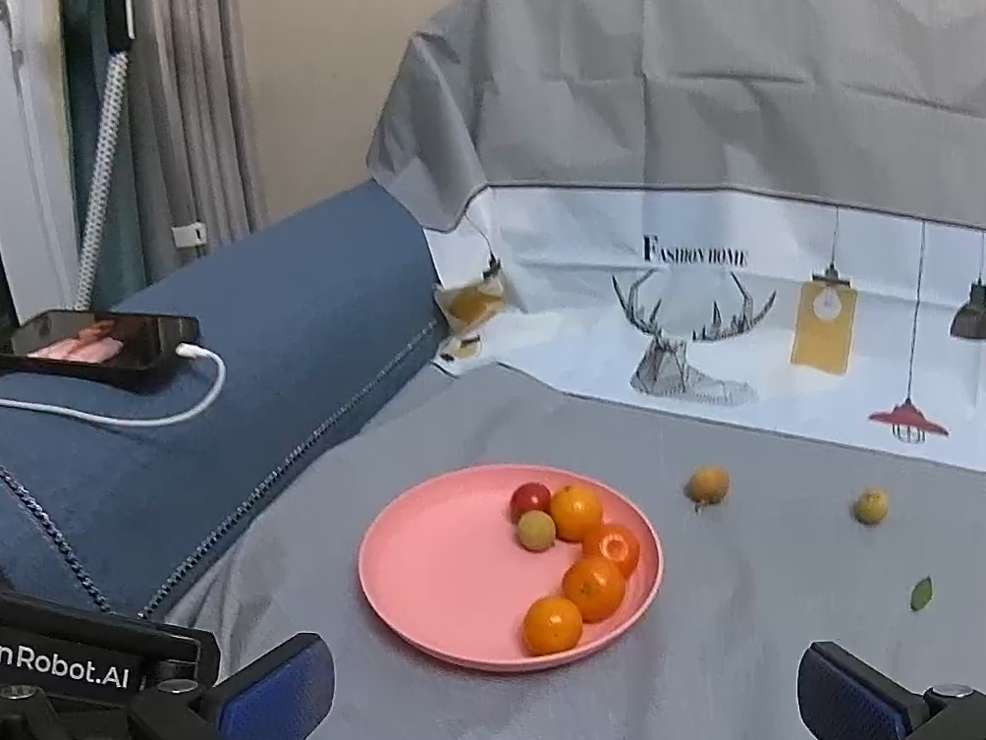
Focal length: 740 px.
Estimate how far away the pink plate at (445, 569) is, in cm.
48.3
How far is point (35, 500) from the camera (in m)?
0.33
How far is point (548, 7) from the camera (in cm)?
71.9
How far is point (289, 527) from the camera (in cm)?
50.5
